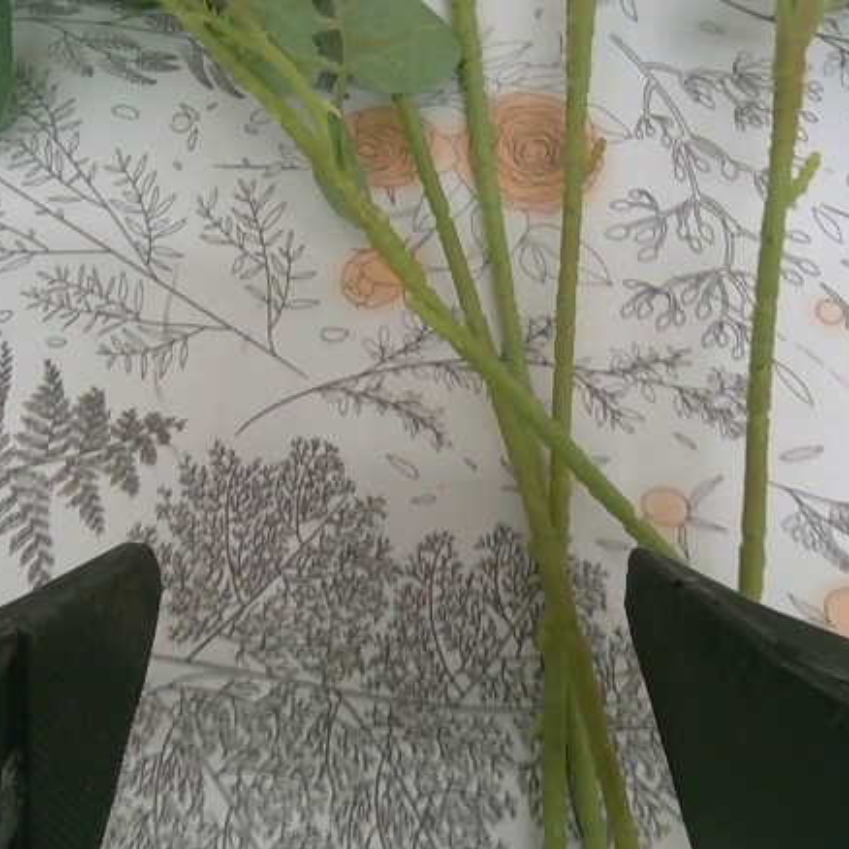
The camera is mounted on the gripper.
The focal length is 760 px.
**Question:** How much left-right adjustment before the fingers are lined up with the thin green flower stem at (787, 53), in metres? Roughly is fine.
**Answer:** Right 0.11 meters

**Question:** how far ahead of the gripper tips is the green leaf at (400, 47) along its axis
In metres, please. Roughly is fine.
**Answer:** 0.15 meters

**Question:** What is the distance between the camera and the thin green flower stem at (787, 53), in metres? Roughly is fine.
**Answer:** 0.21 meters

